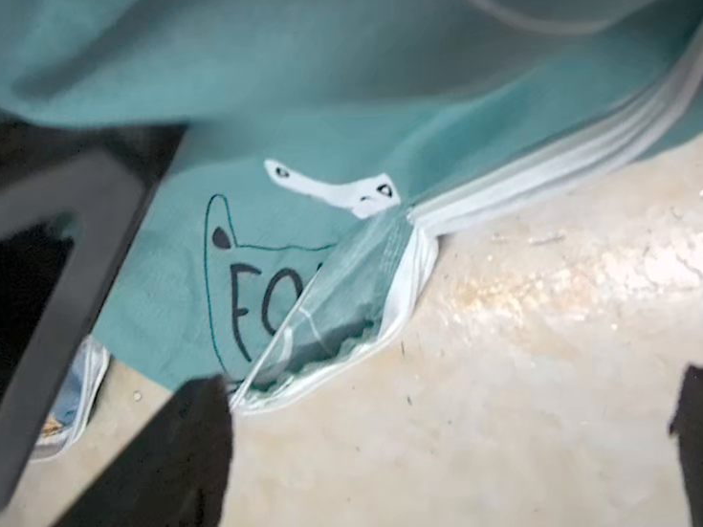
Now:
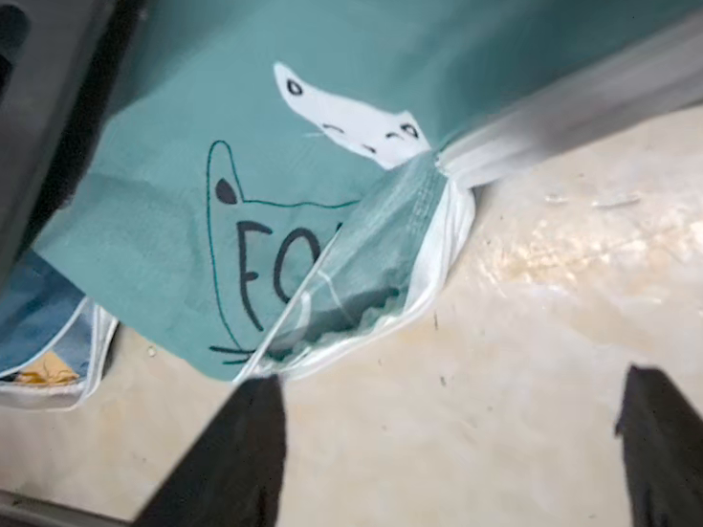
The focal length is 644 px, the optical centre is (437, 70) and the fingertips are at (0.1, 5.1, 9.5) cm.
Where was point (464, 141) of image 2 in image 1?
[431, 202]
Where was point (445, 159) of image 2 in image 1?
[415, 214]
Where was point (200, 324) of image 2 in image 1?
[195, 357]
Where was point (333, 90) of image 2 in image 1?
[313, 176]
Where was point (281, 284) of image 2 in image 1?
[268, 318]
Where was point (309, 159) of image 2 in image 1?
[295, 209]
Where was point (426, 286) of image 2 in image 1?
[396, 316]
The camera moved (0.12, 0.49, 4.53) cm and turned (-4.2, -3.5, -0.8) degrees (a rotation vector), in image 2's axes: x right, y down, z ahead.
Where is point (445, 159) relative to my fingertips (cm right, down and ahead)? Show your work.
Same point in image 1: (415, 214)
Lens distortion: small
With the camera's turn undone = (415, 214) rotated by (4.2, 3.5, 0.8) degrees = (453, 165)
Shift in x = 453 − 445 = 8 px, too small to triangulate
Depth ≈ 16.3 cm
Right of the camera ≈ 0.2 cm
Down from the camera ≈ 2.1 cm
Offset = (right, down, depth) − fingertips = (0.2, 2.1, 16.3) − (0.1, 5.1, 9.5) = (0.1, -3.0, 6.8) cm
Is that point where the fingertips would close? no
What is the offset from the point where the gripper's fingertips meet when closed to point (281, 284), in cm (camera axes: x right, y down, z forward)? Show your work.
Same point in image 1: (268, 318)
Lens distortion: small
With the camera's turn undone = (268, 318) rotated by (4.2, 3.5, 0.8) degrees = (310, 260)
Shift in x = 310 − 281 = 29 px
Pixels from centre = 310 − 437 = -127 px
Depth = (focal length × move right − pixels from centre × move ahead) ÷ shift = (644 × 0.12 − (-127) × 4.53) ÷ 29 = (77.28 − (-575.31)) ÷ 29 = 652.59 ÷ 29 = 22.5 cm
Right of the camera ≈ -5.5 cm
Down from the camera ≈ 7.0 cm
Offset = (right, down, depth) − fingertips = (-5.5, 7.0, 22.5) − (0.1, 5.1, 9.5) = (-5.6, 1.9, 13.0) cm
Is that point where the fingertips would close? no
